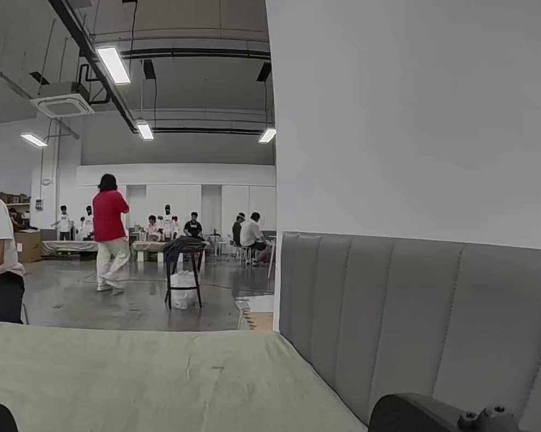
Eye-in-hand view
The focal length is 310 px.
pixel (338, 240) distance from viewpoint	29.8 inches
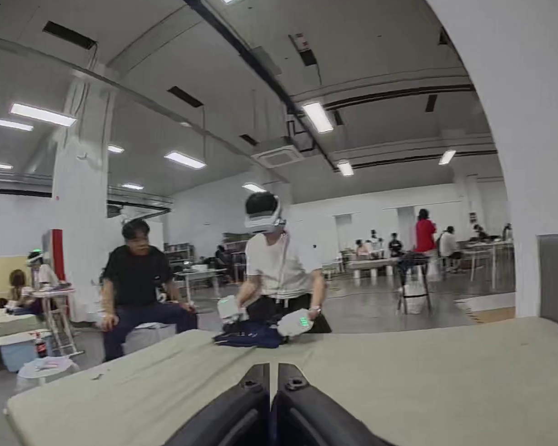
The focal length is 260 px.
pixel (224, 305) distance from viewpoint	52.8 inches
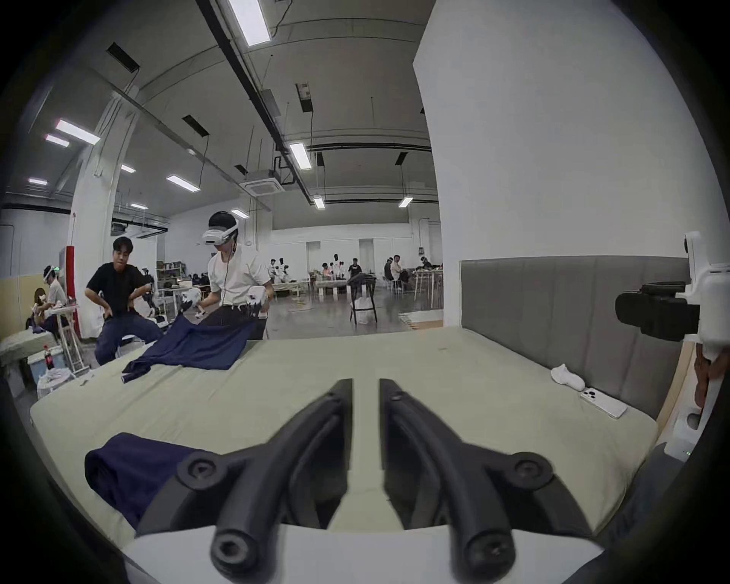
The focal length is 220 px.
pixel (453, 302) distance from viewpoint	58.7 inches
